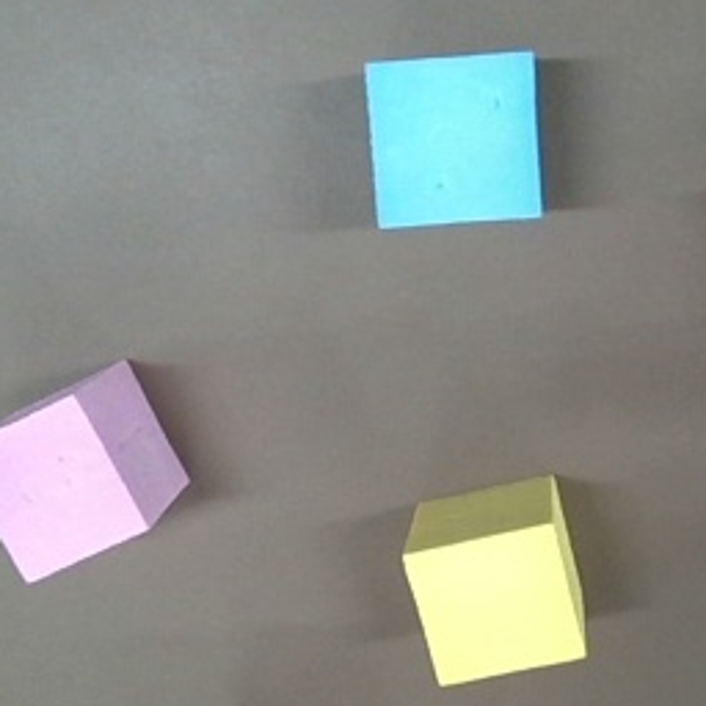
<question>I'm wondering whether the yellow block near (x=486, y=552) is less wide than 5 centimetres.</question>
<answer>No</answer>
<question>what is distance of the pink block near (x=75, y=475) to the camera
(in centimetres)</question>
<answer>42.8 centimetres</answer>
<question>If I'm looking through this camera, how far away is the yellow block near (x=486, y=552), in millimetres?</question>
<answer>423 millimetres</answer>
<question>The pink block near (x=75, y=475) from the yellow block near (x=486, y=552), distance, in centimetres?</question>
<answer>16.7 centimetres</answer>
